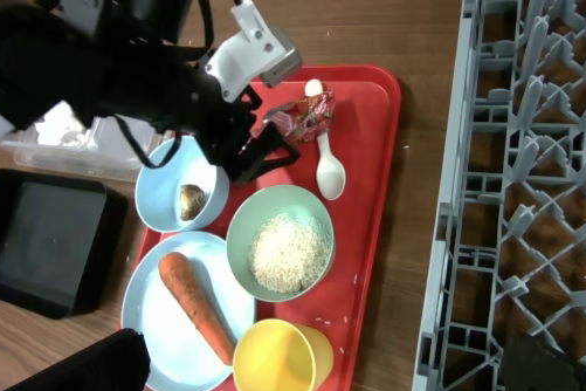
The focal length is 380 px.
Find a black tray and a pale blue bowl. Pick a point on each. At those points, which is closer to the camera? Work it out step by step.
Black tray: pixel (36, 256), depth ≈ 56.1 cm
Pale blue bowl: pixel (187, 170), depth ≈ 47.5 cm
Comparison: 47.5 < 56.1
Closer: pale blue bowl
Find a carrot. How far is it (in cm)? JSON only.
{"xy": [177, 268], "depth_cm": 42.6}
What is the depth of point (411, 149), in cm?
40.7
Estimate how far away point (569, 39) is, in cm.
36.4
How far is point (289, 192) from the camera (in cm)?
39.4
